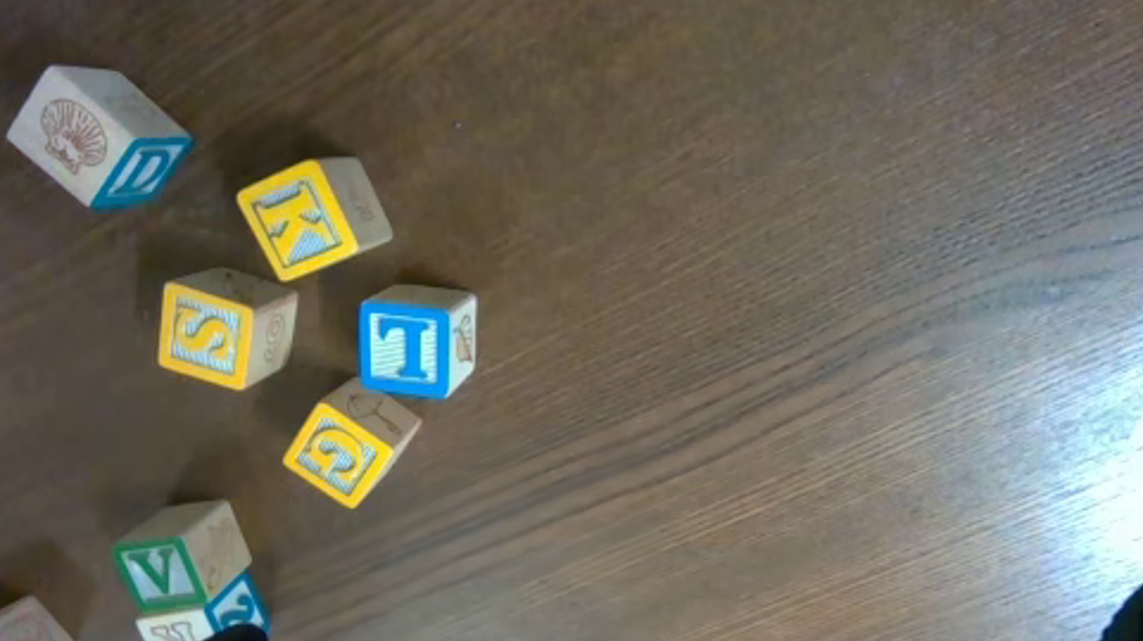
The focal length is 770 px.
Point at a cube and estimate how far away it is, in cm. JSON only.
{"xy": [229, 312], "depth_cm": 25.3}
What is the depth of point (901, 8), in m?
0.240
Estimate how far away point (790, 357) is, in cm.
27.8
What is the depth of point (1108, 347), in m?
0.270
